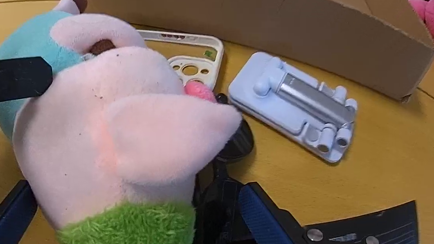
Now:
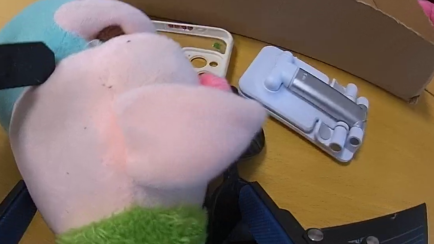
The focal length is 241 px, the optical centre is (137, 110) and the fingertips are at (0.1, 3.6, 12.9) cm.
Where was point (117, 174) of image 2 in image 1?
[108, 174]
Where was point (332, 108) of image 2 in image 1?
[320, 111]
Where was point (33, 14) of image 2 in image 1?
[32, 29]
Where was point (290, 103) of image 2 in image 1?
[279, 107]
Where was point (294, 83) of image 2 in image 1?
[282, 88]
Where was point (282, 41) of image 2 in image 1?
[274, 47]
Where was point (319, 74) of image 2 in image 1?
[308, 78]
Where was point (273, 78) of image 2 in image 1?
[261, 83]
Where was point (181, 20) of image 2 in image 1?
[174, 29]
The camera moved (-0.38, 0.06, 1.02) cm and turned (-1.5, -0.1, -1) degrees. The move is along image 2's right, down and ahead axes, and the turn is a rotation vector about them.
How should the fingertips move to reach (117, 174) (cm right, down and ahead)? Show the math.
Match in image 1: (108, 174)
Lens distortion: small
Corrected for the turn = (108, 174) rotated by (1.5, 0.1, 1) degrees = (108, 167)
Disparity in x = 108 - 117 = -9 px, too small to triangulate
Depth ≈ 7.4 cm
Right of the camera = (x - centre x) * depth / focal length = (117 - 137) * 7.4 / 241 = -0.6 cm
Down from the camera = (y - centre y) * depth / focal length = (174 - 110) * 7.4 / 241 = 2.0 cm
Offset = (right, down, depth) - fingertips = (-0.6, 2.0, 7.4) - (0.1, 3.6, 12.9) = (-0.7, -1.6, -5.5) cm
Would closing now pinch that exact spot? no
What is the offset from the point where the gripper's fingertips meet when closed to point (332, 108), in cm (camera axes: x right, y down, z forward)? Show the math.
Match in image 1: (320, 111)
Lens distortion: too large to triangulate
Depth ≈ 13.0 cm
Right of the camera ≈ 13.9 cm
Down from the camera ≈ -0.1 cm
Offset = (right, down, depth) - fingertips = (13.9, -0.1, 13.0) - (0.1, 3.6, 12.9) = (13.8, -3.7, 0.1) cm
Would closing now pinch that exact spot? no
